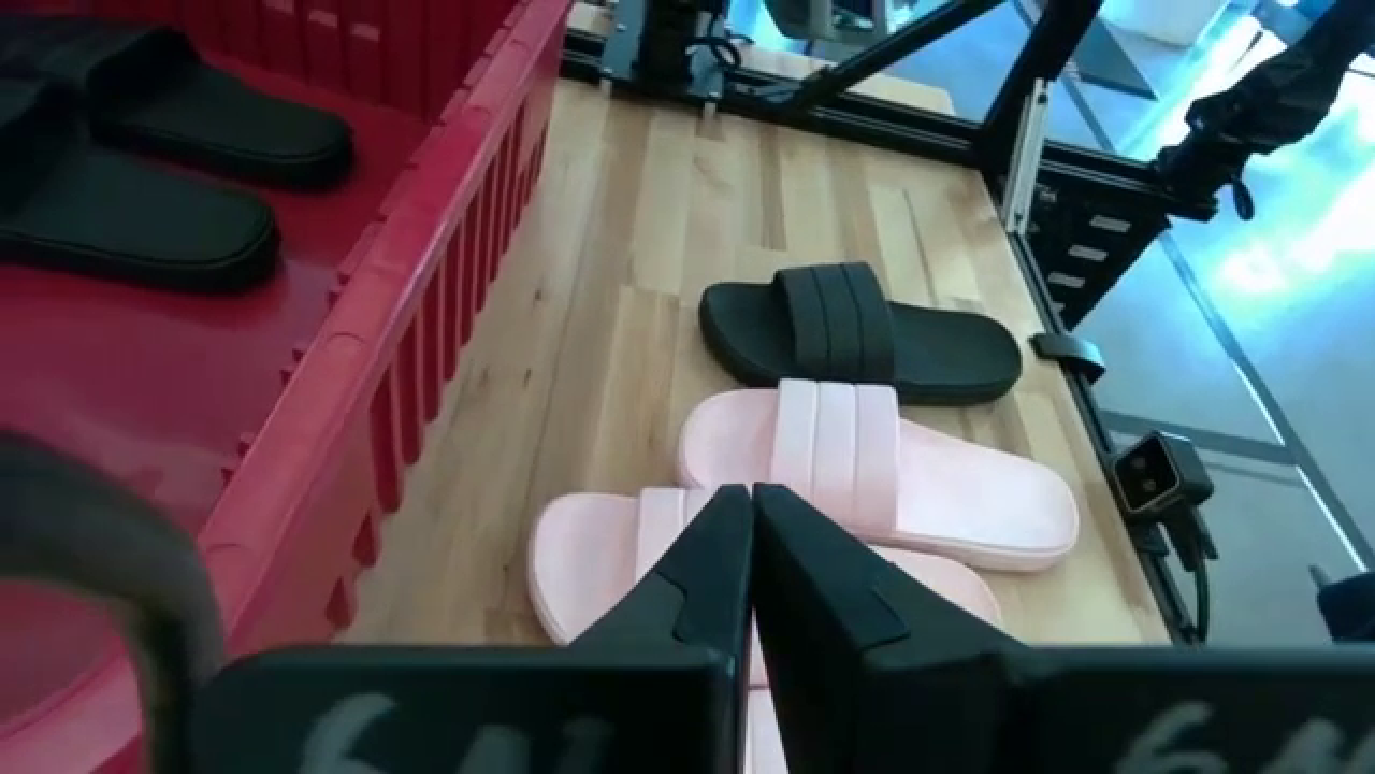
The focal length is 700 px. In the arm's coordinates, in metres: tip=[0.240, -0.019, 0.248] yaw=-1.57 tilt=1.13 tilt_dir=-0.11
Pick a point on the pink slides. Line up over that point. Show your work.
Pink slides: pixel (862, 465)
Going straight down, the gripper lands: below the image
Gap right in the image ~ 0.130 m
Gap up in the image ~ 0.180 m
Image right, in the arm's axes = (cos(yaw), sin(yaw)) = (cos(-1.57), sin(-1.57)) = (0.001, -1.000)
Image up, in the arm's axes = (-sin(yaw), cos(yaw)) = (1.000, 0.001)
Move = gap right * image right + gap up * image up = 0.130 * (0.001, -1.000) + 0.180 * (1.000, 0.001) = (0.180, -0.130) m
Goal = tip + move = (0.240, -0.019) + (0.180, -0.130) = (0.420, -0.149) m
Length of the move = sqrt(0.180**2 + (-0.130)**2) = 0.222 m
Lined up before moving (within 0.02 m)? 0.222 >= 0.02, so no
